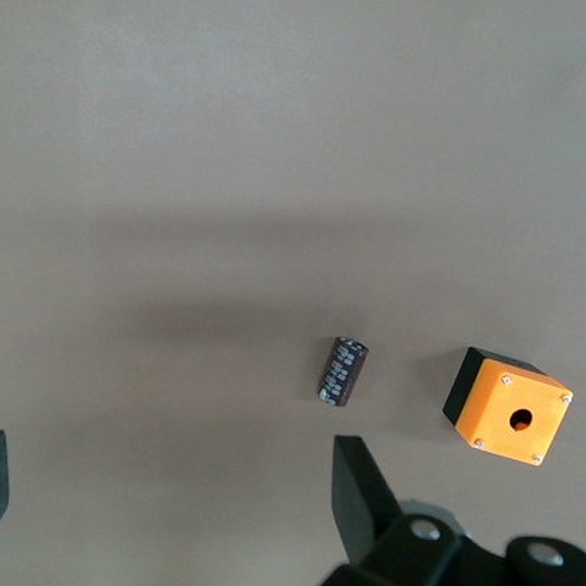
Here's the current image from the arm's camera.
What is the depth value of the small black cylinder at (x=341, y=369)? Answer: Roughly 20.7 in.
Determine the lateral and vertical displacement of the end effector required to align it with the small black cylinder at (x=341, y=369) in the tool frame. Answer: Right by 5.4 in, then down by 3.9 in.
